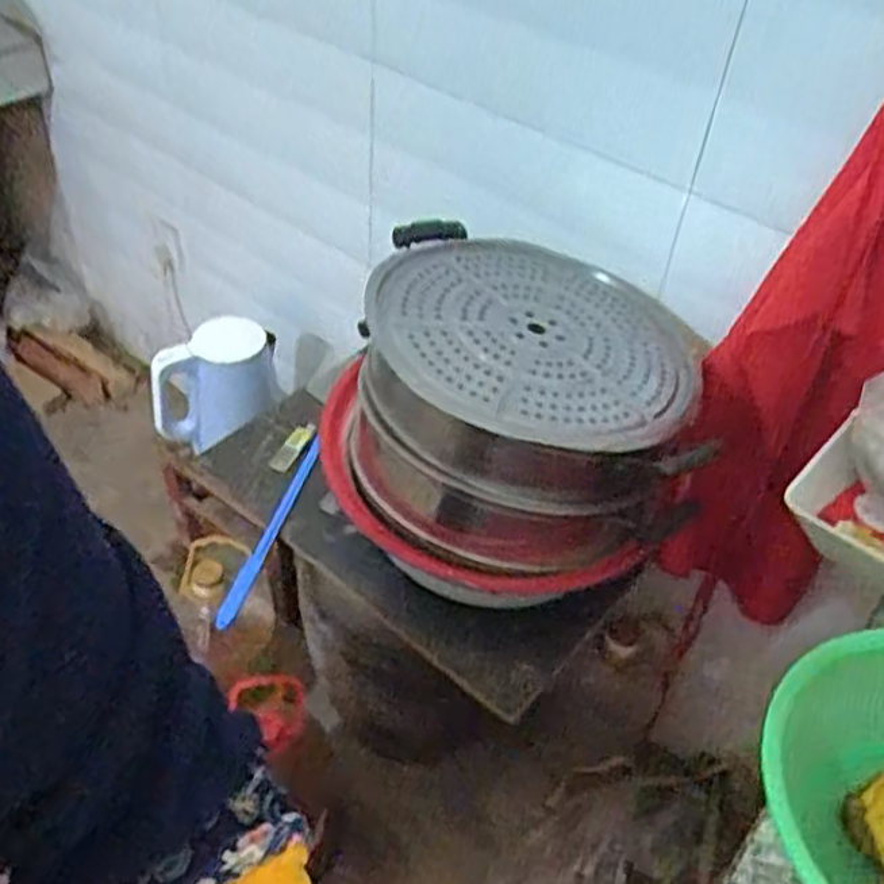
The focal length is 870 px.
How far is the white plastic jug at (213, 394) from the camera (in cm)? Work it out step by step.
Edge pixels: (210, 318), (209, 450)
Actual span ≈ 18.7 cm
Span in pixels = √((210 − 209)² + (450 − 318)²) = 132 px
Depth = focal length × actual span / span in pixels = 870 × 18.7 / 132 = 123.2 cm
